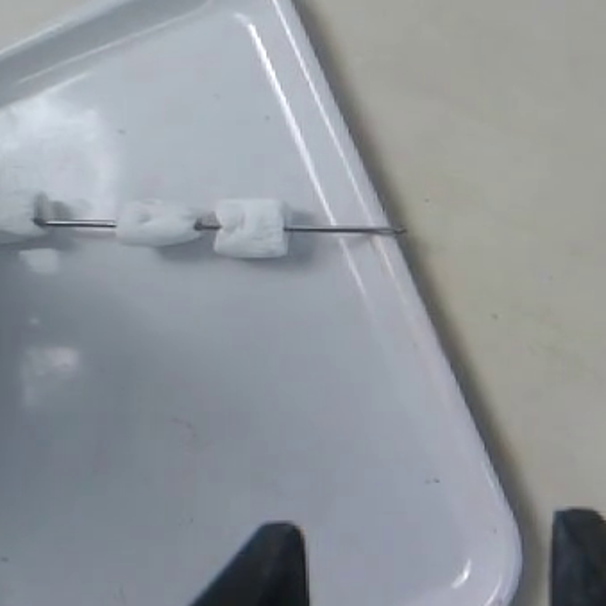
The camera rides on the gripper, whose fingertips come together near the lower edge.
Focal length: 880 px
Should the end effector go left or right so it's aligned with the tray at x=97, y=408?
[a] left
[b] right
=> a
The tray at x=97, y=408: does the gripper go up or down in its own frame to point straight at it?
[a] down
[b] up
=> a
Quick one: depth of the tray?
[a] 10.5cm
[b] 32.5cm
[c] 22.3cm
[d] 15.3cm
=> b
